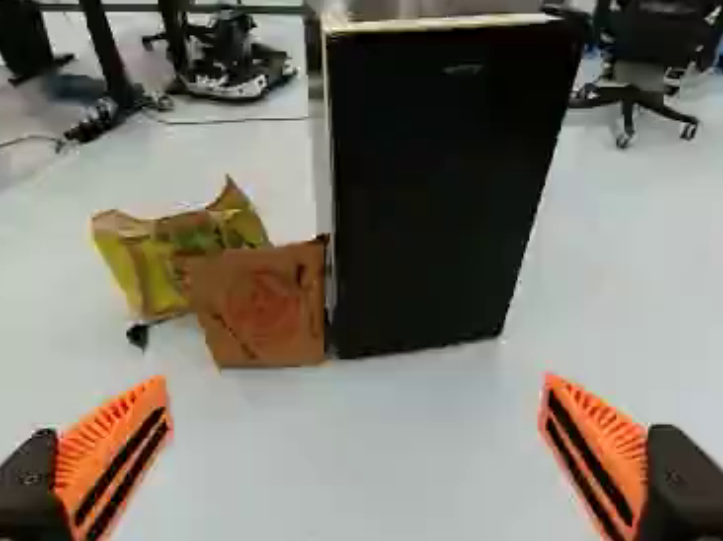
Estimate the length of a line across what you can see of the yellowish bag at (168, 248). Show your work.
Real size: about 43.5 cm
Endpoints: (116, 277), (251, 203)
Size in the image = sqrt((251 - 116)^2 + (277 - 203)^2) = 154 px
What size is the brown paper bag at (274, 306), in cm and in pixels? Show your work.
Real size: about 30.4 cm
Endpoints: (199, 316), (322, 300)
Size in the image = sqrt((322 - 199)^2 + (316 - 300)^2) = 124 px
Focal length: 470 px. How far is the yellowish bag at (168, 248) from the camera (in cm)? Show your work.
Depth = focal length * real size / size in the image = 470 * 43.5 / 154 = 132.8 cm
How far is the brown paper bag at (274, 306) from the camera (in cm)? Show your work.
Depth = focal length * real size / size in the image = 470 * 30.4 / 124 = 115.2 cm
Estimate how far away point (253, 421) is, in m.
1.109
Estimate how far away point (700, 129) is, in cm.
233.8
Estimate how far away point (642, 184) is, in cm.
193.1
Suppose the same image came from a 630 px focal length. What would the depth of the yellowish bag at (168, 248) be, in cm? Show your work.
Depth = focal length * real size / size in the image = 630 * 43.5 / 154 = 178.0 cm
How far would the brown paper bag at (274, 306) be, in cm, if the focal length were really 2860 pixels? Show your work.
Depth = focal length * real size / size in the image = 2860 * 30.4 / 124 = 701.2 cm
